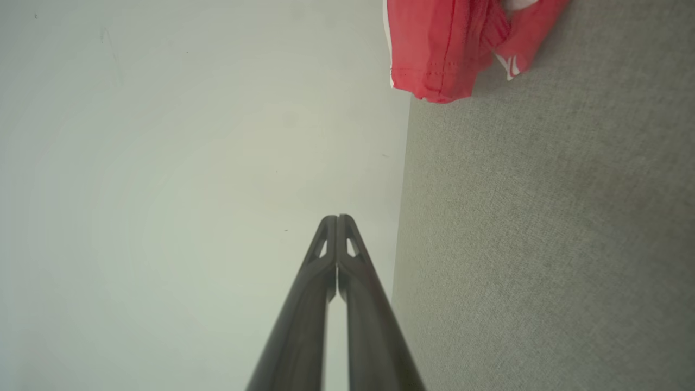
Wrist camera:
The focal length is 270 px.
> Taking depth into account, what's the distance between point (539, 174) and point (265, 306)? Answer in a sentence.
It comes to 72.7 cm.
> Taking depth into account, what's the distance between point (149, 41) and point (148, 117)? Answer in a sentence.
It comes to 13.7 cm.
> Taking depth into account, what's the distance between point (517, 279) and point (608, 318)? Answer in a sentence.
It comes to 6.1 cm.
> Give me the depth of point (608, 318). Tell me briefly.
12.4 cm or so.
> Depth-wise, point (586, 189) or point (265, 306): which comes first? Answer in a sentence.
That's point (586, 189).
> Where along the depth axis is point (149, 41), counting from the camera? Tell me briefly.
Close to 46.5 cm.
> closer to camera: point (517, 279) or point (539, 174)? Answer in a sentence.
Pretty sure it's point (539, 174).
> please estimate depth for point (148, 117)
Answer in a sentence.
That's 51.8 cm.
